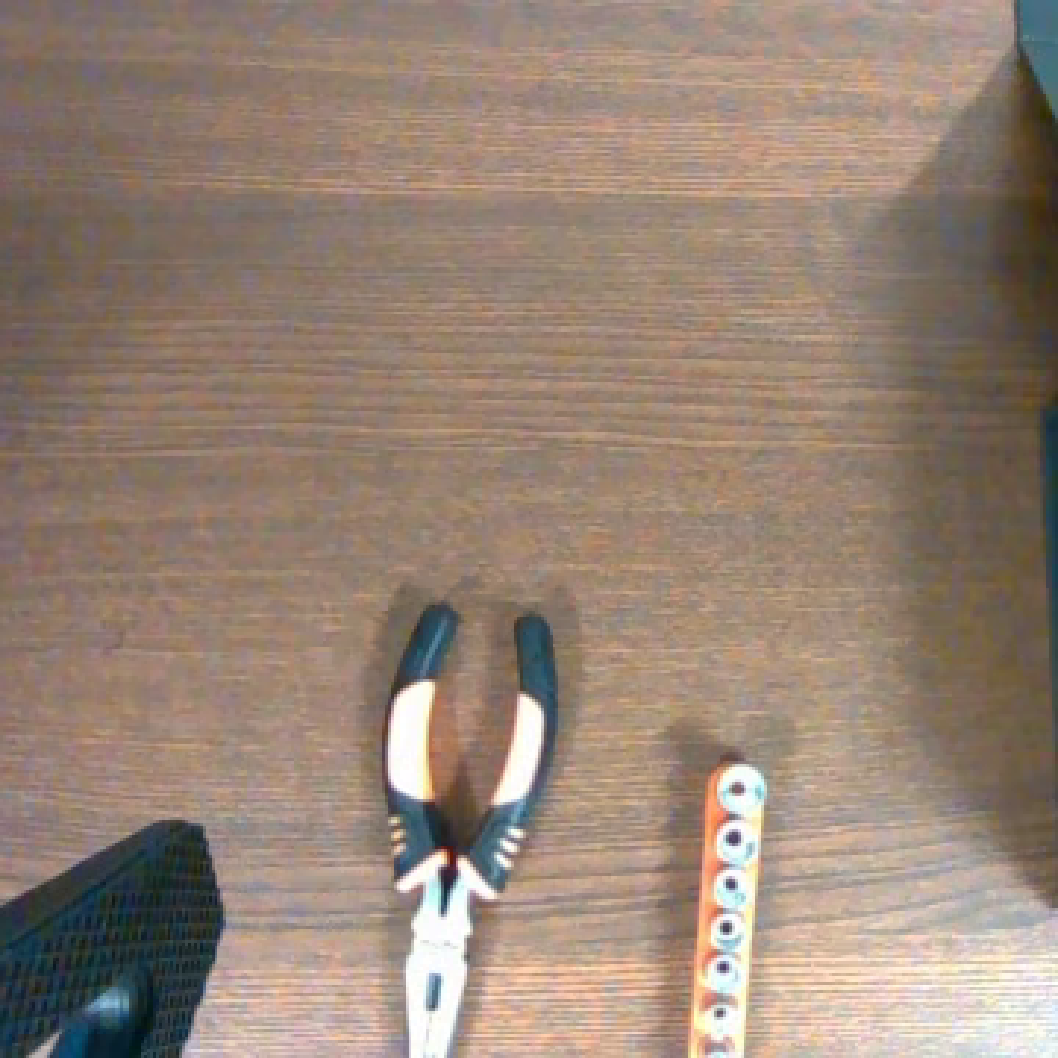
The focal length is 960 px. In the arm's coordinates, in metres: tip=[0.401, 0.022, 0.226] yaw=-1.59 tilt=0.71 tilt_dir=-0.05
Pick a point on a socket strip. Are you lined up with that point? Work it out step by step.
Socket strip: pixel (739, 789)
Going straight down, the gripper lands at: (649, 801)
Offset right in the picture ≈ 0.029 m
Offset up in the picture ≈ 0.005 m
Picture right, in the arm's axes = (cos(yaw), sin(yaw)) = (cos(-1.59), sin(-1.59)) = (-0.019, -1.000)
Picture up, in the arm's axes = (-sin(yaw), cos(yaw)) = (1.000, -0.019)
Move = offset right × picture right + offset up × picture up = 0.029 × (-0.019, -1.000) + 0.005 × (1.000, -0.019) = (0.004, -0.029) m
Goal = tip + move = (0.401, 0.022) + (0.004, -0.029) = (0.405, -0.007) m
Length of the move = √(0.004² + (-0.029)²) = 0.029 m
Lined up (within 0.02 m)? 0.029 ≥ 0.02, so no
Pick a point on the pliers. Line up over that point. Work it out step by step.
Pliers: pixel (456, 877)
Going straight down, the gripper lands at: (649, 801)
Offset right in the picture ≈ -0.061 m
Offset up in the picture ≈ -0.023 m
Picture right, in the arm's axes = (cos(yaw), sin(yaw)) = (cos(-1.59), sin(-1.59)) = (-0.019, -1.000)
Picture up, in the arm's axes = (-sin(yaw), cos(yaw)) = (1.000, -0.019)
Move = offset right × picture right + offset up × picture up = -0.061 × (-0.019, -1.000) + (-0.023) × (1.000, -0.019) = (-0.022, 0.061) m
Goal = tip + move = (0.401, 0.022) + (-0.022, 0.061) = (0.379, 0.083) m
Length of the move = √((-0.022)² + 0.061²) = 0.065 m
Lined up already (within 0.02 m)? 0.065 ≥ 0.02, so no
